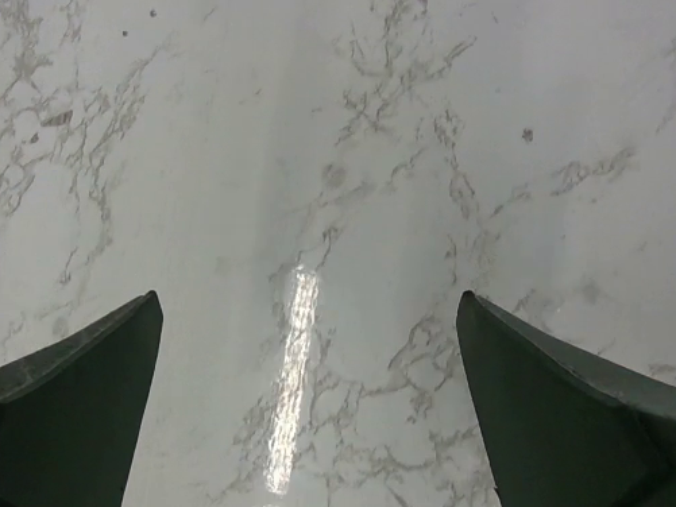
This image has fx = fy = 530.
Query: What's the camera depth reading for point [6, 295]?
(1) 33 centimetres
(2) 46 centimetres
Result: (1)
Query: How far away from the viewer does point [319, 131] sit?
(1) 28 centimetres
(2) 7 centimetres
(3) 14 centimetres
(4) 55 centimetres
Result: (1)
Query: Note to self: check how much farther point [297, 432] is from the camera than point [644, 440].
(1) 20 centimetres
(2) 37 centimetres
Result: (1)
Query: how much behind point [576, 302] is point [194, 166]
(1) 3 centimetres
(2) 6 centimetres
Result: (2)
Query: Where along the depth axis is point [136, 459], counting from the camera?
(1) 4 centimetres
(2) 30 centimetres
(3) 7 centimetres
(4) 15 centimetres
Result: (2)
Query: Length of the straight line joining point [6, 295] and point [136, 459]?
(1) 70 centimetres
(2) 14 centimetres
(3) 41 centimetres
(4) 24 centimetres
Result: (2)
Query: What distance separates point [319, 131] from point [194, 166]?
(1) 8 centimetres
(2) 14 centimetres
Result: (1)
